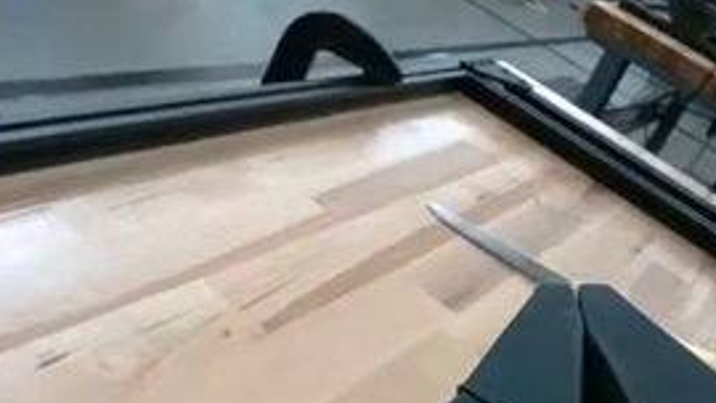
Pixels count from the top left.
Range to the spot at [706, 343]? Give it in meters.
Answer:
~0.560m
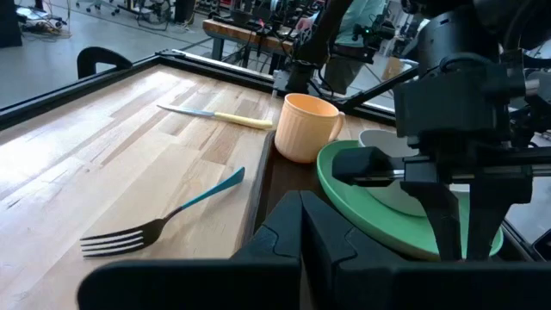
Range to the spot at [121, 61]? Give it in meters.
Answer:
~0.580m
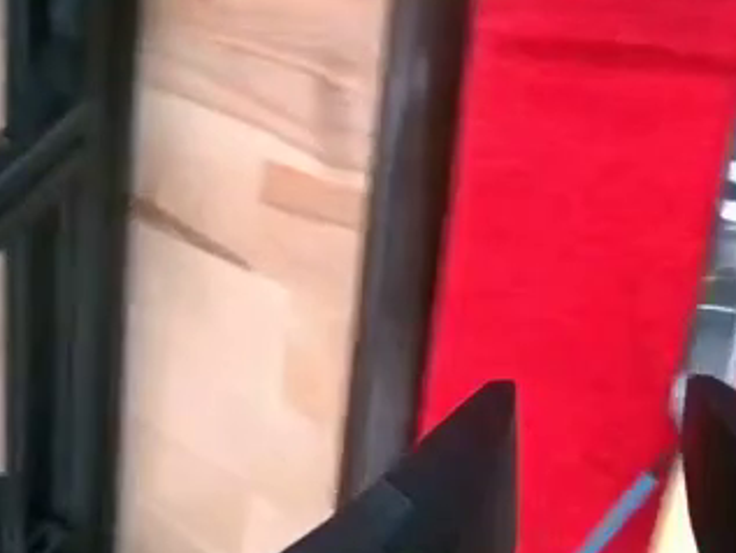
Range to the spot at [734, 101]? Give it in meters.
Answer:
~0.149m
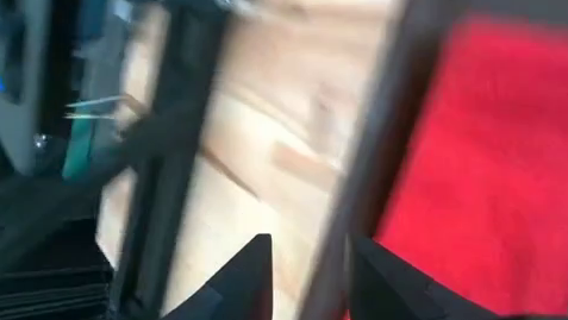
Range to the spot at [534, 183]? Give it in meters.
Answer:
~0.138m
